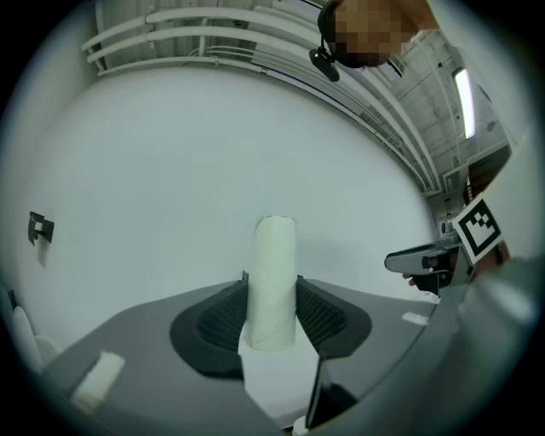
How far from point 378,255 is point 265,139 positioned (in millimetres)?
921

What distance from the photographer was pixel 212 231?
0.385 metres

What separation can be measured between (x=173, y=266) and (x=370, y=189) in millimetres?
1165

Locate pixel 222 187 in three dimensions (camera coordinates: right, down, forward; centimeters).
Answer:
(-17.6, -10.2, 43.1)

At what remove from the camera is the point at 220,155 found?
45.9 centimetres

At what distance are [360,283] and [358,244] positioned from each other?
0.200m

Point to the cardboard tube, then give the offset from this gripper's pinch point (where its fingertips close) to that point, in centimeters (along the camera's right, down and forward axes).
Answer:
[274,255], offset (-0.6, -1.9, -0.2)

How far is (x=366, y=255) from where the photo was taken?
60.1cm

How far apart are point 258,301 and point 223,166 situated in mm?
474

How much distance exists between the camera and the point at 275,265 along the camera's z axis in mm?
105

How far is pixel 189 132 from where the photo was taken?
43.8 cm

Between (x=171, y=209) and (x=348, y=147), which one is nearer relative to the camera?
(x=171, y=209)

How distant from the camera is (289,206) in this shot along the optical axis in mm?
504

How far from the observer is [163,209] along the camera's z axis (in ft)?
1.133

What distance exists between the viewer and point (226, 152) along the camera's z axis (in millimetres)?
472

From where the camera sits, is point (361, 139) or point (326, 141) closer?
point (326, 141)

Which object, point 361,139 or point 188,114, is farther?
point 361,139

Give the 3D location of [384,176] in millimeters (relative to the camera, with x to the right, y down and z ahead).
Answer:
(1071, -383, 975)
